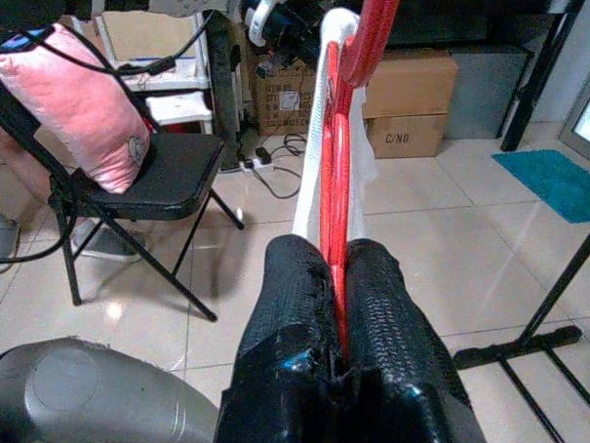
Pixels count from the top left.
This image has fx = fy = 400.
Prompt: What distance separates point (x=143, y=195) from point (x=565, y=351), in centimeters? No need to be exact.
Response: 121 cm

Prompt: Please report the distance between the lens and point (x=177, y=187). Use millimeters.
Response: 975 mm

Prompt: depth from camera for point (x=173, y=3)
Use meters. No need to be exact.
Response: 0.34 m

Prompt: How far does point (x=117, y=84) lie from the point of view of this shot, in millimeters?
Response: 941 mm

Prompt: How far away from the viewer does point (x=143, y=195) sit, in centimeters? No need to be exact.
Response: 95 cm

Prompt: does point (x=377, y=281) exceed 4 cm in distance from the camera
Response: Yes

